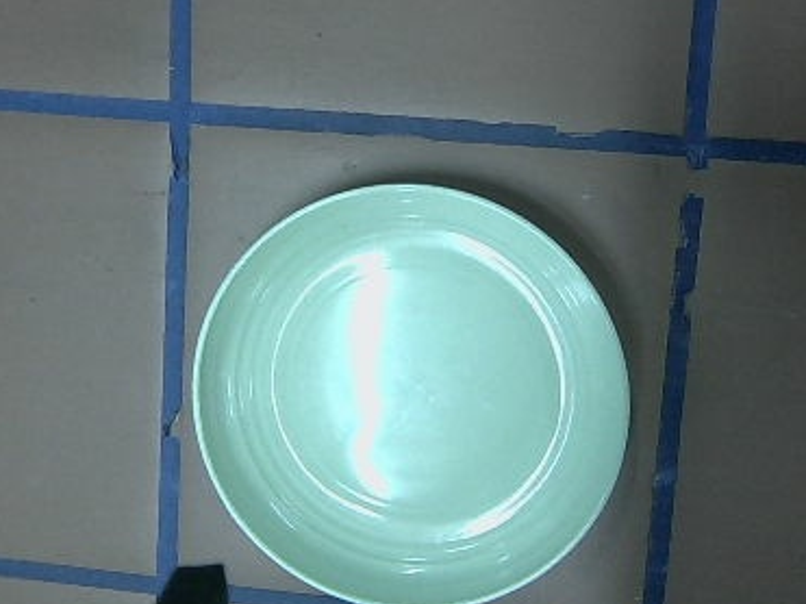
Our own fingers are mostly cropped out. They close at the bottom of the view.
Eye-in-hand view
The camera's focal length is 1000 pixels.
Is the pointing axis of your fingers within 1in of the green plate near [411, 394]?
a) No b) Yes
a) No
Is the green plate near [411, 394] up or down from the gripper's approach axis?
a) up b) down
b) down
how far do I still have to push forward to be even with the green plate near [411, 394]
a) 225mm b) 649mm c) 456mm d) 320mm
d) 320mm
